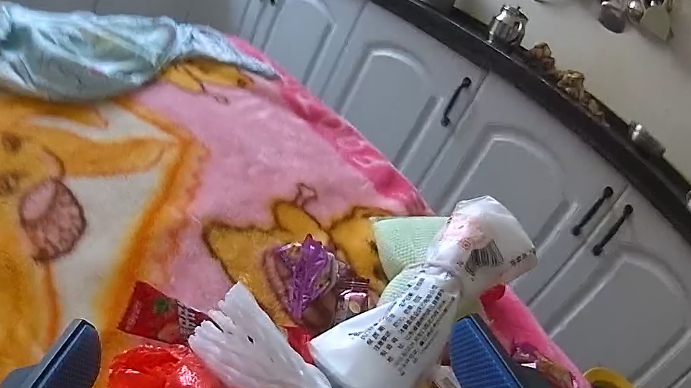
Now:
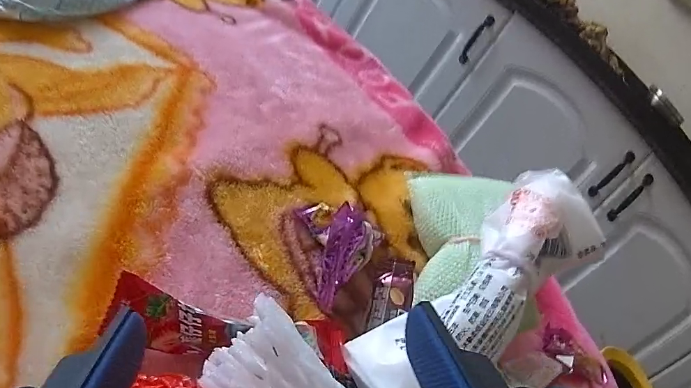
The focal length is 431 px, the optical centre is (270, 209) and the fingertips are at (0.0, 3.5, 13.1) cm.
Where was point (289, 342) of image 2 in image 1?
[250, 309]
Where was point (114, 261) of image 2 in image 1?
[130, 280]
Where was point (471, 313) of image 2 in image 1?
[406, 306]
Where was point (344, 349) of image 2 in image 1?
[309, 344]
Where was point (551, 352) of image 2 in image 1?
[515, 360]
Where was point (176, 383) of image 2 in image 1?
[173, 349]
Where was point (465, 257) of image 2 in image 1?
[412, 273]
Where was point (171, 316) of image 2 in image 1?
[172, 311]
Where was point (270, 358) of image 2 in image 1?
[237, 319]
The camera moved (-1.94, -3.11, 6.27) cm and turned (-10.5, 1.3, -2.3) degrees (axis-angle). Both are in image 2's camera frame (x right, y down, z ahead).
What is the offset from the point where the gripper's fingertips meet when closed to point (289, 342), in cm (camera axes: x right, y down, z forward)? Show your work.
In image 1: (250, 309)
Lens distortion: small
With the camera's turn undone = (250, 309) rotated by (10.5, -1.3, 2.3) degrees = (238, 227)
Disparity in y = 227 - 342 = -115 px
Pixels from centre = 227 - 209 = 18 px
Depth = (focal length * move down - pixels from centre * move ahead) / disparity = (431 * (-3.11) - 18 * 6.27) / (-115) = (-1340.41 - 112.86) / (-115) = -1453.27 / (-115) = 12.6 cm
Right of the camera = (x - centre x) * depth / focal length = (289 - 270) * 12.6 / 431 = 0.6 cm
Down from the camera = (y - centre y) * depth / focal length = (342 - 209) * 12.6 / 431 = 3.9 cm
Offset = (right, down, depth) - fingertips = (0.6, 3.9, 12.6) - (0.0, 3.5, 13.1) = (0.6, 0.4, -0.5) cm
Would closing now pinch that exact spot? yes
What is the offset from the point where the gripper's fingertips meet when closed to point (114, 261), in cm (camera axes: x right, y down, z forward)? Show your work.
In image 1: (130, 280)
Lens distortion: small
With the camera's turn undone = (130, 280) rotated by (10.5, -1.3, 2.3) degrees = (120, 195)
Disparity in y = 195 - 261 = -66 px
Pixels from centre = 195 - 209 = -14 px
Depth = (focal length * move down - pixels from centre * move ahead) / disparity = (431 * (-3.11) - (-14) * 6.27) / (-66) = (-1340.41 - (-87.78)) / (-66) = -1252.63 / (-66) = 19.0 cm
Right of the camera: about -7.2 cm
Down from the camera: about 2.4 cm
Offset = (right, down, depth) - fingertips = (-7.2, 2.4, 19.0) - (0.0, 3.5, 13.1) = (-7.2, -1.1, 5.9) cm
Would closing now pinch that exact spot? no
